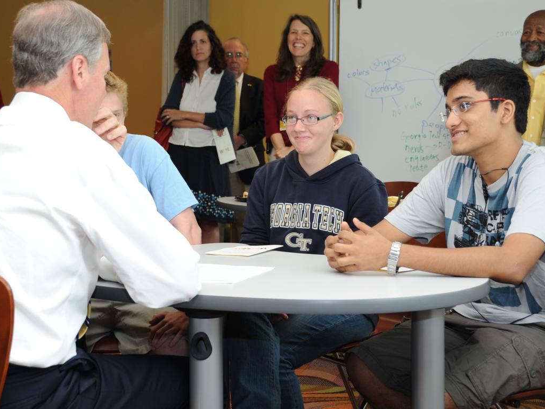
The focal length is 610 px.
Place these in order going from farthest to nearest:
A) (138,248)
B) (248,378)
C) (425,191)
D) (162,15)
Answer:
(162,15)
(425,191)
(248,378)
(138,248)

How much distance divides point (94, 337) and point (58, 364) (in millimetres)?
790

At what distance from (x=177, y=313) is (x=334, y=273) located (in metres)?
0.60

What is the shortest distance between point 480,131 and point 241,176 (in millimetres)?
3042

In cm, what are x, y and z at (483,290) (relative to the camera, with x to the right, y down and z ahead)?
(47, 19, 139)

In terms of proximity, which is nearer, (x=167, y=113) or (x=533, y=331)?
(x=533, y=331)

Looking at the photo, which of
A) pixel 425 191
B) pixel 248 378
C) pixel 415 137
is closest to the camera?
pixel 248 378

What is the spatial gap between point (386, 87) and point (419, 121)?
340 mm

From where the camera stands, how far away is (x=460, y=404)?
151 centimetres

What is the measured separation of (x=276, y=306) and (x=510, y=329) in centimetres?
77

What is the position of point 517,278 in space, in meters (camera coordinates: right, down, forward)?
(0.60, 0.18, 1.51)

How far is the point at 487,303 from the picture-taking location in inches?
70.5

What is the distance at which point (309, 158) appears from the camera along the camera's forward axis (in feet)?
7.71

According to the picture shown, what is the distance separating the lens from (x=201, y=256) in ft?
5.94

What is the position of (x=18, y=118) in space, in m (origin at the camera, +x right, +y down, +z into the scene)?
(-0.51, -0.17, 1.22)

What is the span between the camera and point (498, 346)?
1.59 metres

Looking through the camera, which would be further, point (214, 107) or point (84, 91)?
point (214, 107)

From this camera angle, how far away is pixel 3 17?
707 centimetres

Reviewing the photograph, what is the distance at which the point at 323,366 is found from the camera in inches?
128

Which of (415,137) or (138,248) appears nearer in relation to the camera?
(138,248)

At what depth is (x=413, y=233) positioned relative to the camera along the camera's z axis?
2037 millimetres

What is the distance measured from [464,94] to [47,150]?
1.27 meters

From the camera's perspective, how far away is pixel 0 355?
1006 millimetres
